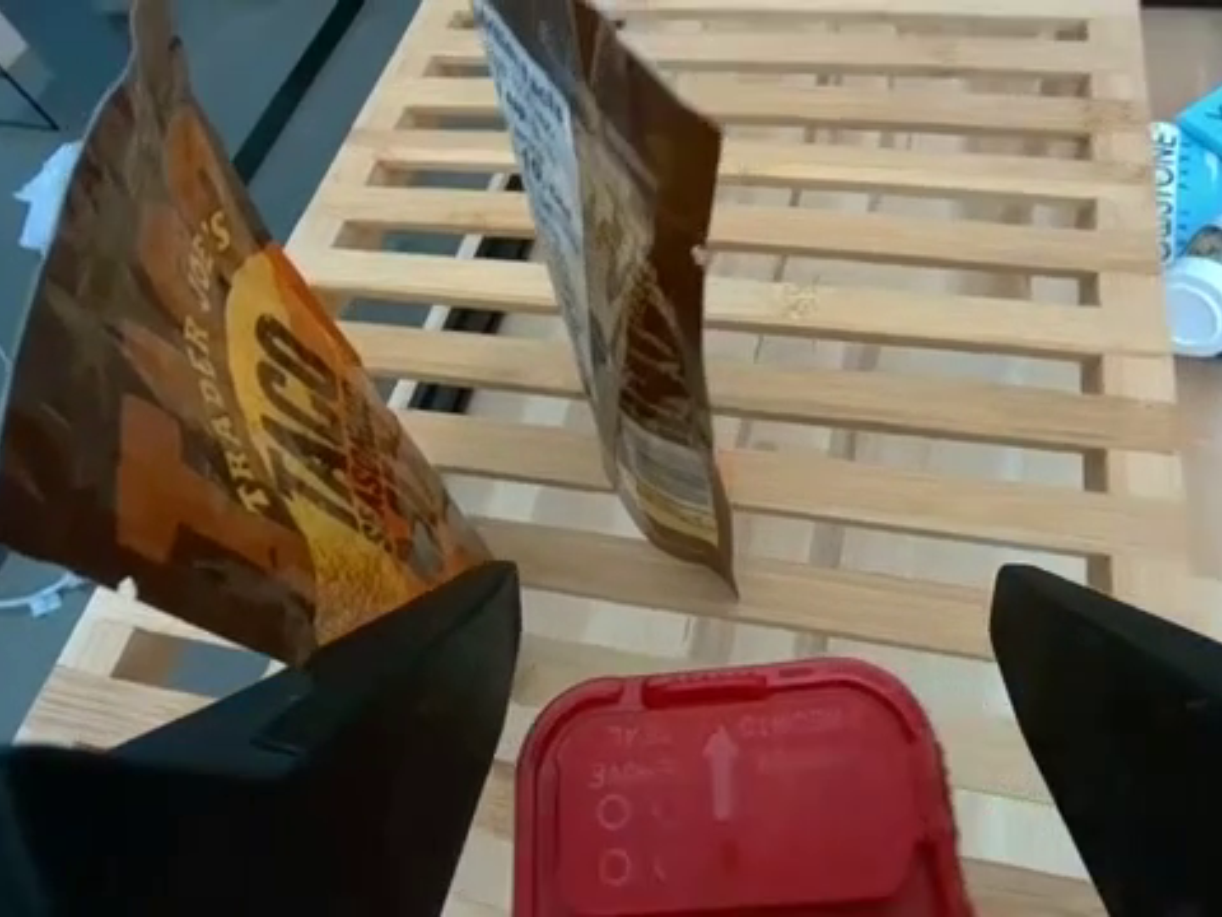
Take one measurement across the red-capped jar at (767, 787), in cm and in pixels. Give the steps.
Real size ≈ 4.5 cm
Opposite edges: (515, 787), (948, 787)
Size in the image = 948 - 515 = 433 px
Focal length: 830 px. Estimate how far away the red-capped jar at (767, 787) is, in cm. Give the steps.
Distance = focal length · real size / size in the image = 830 · 4.5 / 433 = 8.6 cm
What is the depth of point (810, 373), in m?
0.21
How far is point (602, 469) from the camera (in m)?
0.20
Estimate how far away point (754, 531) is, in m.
0.19
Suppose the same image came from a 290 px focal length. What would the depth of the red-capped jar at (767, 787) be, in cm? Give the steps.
Distance = focal length · real size / size in the image = 290 · 4.5 / 433 = 3.0 cm
